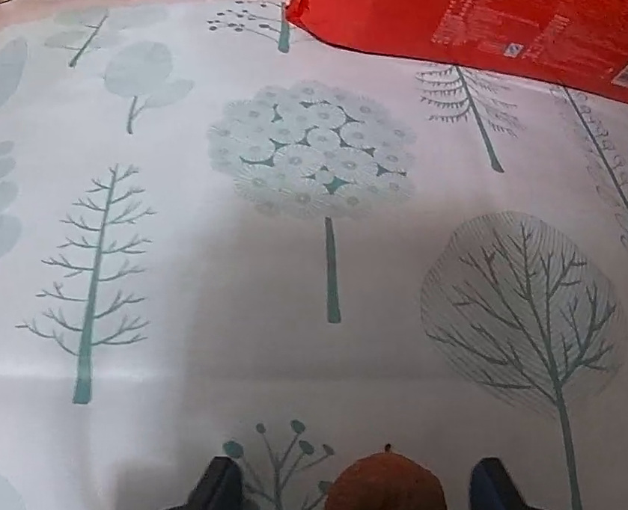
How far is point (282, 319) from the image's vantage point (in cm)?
14.6

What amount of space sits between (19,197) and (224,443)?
0.434 ft

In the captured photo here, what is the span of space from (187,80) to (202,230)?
9.4 centimetres

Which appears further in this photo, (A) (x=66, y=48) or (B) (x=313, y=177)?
(A) (x=66, y=48)

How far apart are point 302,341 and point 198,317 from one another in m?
0.03

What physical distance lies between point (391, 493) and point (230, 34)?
0.24m

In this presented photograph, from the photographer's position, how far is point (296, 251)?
161 millimetres

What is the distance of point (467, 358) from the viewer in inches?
5.77

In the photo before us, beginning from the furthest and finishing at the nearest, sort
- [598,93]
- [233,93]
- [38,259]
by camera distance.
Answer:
[598,93], [233,93], [38,259]

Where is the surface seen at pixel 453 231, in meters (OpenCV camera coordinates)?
(0.054, -0.010, 0.175)

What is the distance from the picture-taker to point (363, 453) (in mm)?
125

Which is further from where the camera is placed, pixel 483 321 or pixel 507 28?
pixel 507 28

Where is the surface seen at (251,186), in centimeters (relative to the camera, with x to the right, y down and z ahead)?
(-2.4, -2.7, 17.5)

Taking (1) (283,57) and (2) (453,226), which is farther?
(1) (283,57)

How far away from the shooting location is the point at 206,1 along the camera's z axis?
25.8 centimetres

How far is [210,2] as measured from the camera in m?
0.26

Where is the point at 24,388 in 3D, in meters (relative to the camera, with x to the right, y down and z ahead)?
(-0.094, 0.037, 0.123)

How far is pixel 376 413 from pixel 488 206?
104 mm

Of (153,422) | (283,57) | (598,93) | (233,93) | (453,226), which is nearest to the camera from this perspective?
(153,422)

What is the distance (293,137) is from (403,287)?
0.264ft

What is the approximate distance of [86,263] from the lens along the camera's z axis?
0.15m

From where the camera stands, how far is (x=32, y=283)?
143 millimetres

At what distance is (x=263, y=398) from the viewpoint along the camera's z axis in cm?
13.1
